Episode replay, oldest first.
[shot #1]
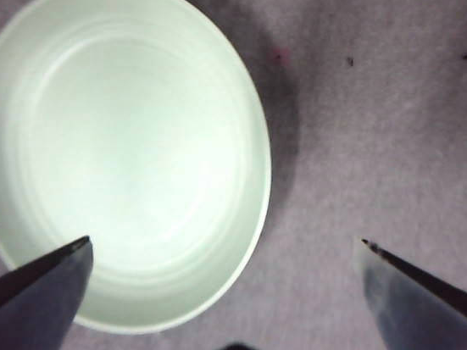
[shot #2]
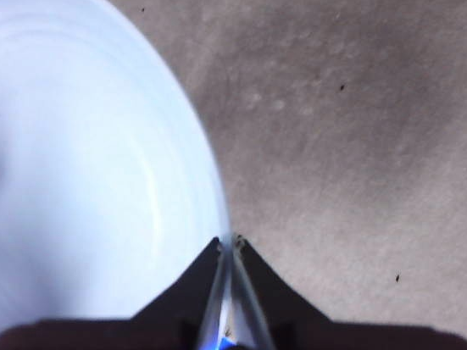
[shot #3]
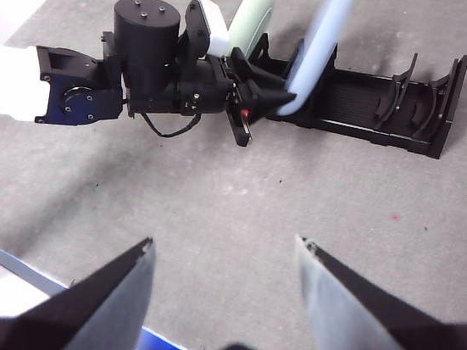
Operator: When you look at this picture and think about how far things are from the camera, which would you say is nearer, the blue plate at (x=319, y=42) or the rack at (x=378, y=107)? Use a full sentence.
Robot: Of the blue plate at (x=319, y=42) and the rack at (x=378, y=107), the lower depth value goes to the blue plate.
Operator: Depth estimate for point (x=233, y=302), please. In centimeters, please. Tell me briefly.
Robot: Point (x=233, y=302) appears at a camera distance of 48.0 centimeters.
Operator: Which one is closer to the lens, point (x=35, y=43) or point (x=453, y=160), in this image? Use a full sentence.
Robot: For point (x=35, y=43) versus point (x=453, y=160), closer to the camera is point (x=453, y=160).
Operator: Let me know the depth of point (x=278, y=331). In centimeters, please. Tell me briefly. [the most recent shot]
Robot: Point (x=278, y=331) is at a depth of 45.3 centimeters.
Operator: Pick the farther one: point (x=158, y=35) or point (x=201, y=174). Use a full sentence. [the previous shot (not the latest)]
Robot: Of point (x=158, y=35) and point (x=201, y=174), the one with the larger depth is point (x=158, y=35).
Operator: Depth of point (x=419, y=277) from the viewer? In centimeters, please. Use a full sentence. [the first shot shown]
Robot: Judging by eye, point (x=419, y=277) is 10.5 centimeters from the camera.
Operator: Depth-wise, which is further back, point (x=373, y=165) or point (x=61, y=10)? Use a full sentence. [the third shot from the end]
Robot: Of the two, point (x=373, y=165) and point (x=61, y=10), the farther is point (x=61, y=10).
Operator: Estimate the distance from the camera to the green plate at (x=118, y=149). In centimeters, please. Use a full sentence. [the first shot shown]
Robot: Measured from the camera, the green plate at (x=118, y=149) is 24.3 centimeters away.
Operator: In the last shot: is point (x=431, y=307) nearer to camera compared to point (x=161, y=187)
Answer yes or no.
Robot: yes
